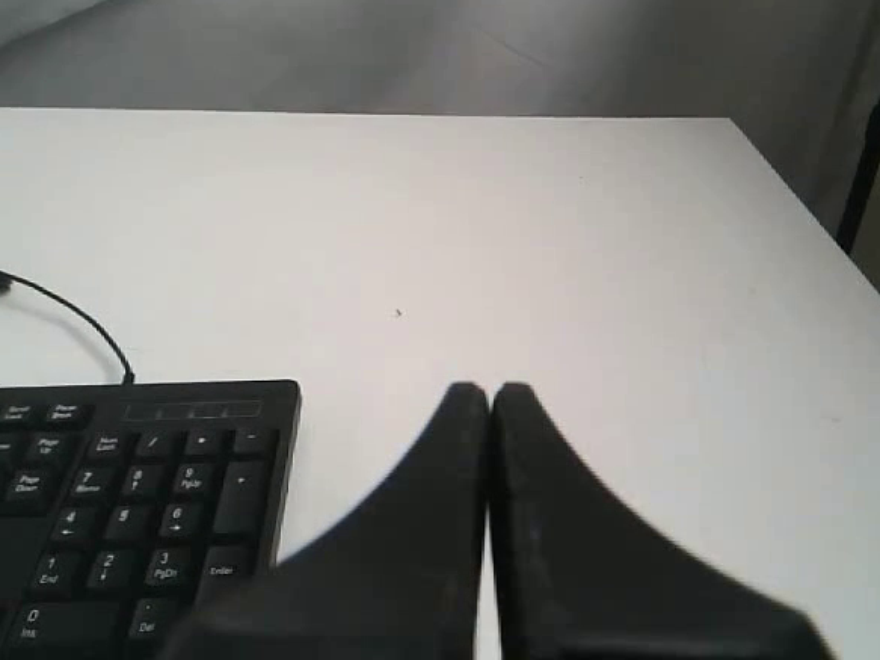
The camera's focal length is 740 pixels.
The fingertips will meet the keyboard at pixel column 133, row 503 after a gripper-frame move of 133 mm left, 112 mm down and 138 mm forward.
